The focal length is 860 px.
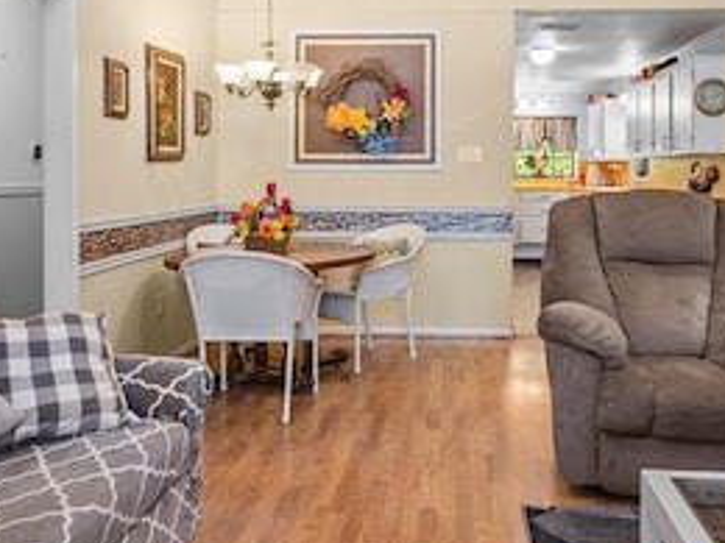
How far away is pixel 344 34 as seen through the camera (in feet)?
19.8

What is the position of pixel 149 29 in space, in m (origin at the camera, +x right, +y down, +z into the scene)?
(-1.21, -1.41, 4.96)

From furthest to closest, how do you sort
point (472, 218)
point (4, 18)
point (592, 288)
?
point (472, 218)
point (4, 18)
point (592, 288)

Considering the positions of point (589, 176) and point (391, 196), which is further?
point (589, 176)

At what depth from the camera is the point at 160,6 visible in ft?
16.8

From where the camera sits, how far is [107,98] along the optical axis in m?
4.39

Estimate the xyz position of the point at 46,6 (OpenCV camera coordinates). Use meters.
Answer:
(-1.46, -1.24, 4.03)

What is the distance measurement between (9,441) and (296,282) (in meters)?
1.87

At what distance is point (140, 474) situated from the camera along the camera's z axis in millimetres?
2286

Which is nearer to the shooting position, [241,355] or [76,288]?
[76,288]

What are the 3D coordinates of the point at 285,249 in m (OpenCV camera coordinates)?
(-0.40, -0.13, 4.71)

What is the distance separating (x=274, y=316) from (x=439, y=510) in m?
1.41

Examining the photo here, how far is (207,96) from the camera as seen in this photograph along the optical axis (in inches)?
238

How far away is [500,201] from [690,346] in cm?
292

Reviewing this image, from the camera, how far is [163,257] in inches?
207

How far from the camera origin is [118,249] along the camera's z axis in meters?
4.59

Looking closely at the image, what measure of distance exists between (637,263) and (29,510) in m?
2.48

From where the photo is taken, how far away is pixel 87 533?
2007 mm

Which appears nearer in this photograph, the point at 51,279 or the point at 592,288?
the point at 592,288

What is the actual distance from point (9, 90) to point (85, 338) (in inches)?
120

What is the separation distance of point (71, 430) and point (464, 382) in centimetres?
283

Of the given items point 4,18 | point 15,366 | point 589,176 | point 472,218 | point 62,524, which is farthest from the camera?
point 589,176

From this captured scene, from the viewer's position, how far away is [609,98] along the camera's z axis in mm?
10576
